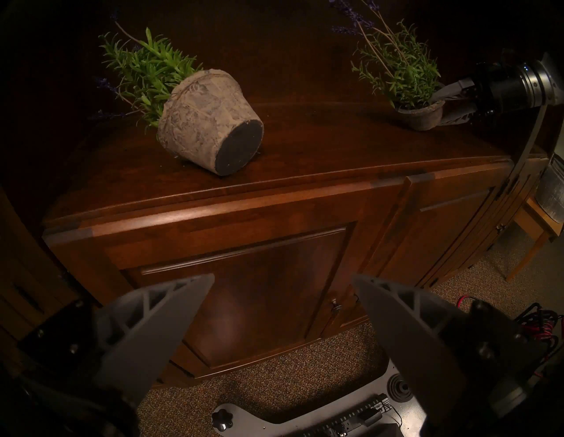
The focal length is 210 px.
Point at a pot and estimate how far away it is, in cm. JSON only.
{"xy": [208, 125], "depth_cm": 16.8}
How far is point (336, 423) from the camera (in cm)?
50.9
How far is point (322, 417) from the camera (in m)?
0.541
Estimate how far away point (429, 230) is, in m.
0.399
